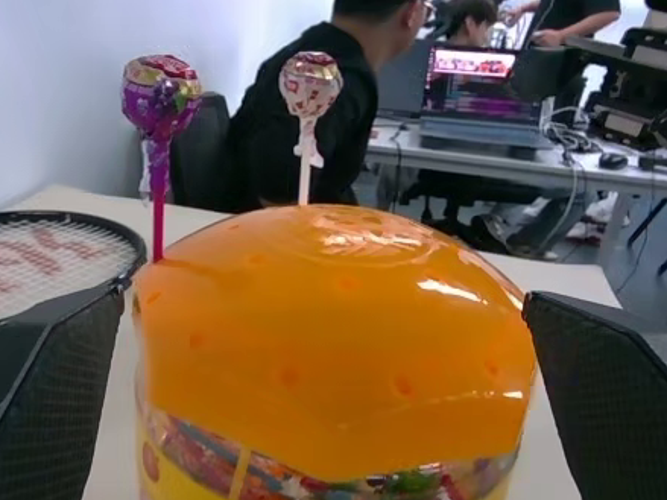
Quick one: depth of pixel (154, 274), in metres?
Estimated at 0.198 m.
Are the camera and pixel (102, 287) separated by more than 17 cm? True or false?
false
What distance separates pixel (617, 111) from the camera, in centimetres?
Looks like 35.2 cm.
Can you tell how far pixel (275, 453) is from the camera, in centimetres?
I'd estimate 15.5 cm.
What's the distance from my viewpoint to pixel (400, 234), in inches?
Pixel (400, 234) sits about 7.4 in away.
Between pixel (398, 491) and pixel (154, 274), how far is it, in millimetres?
About 104 mm apart.
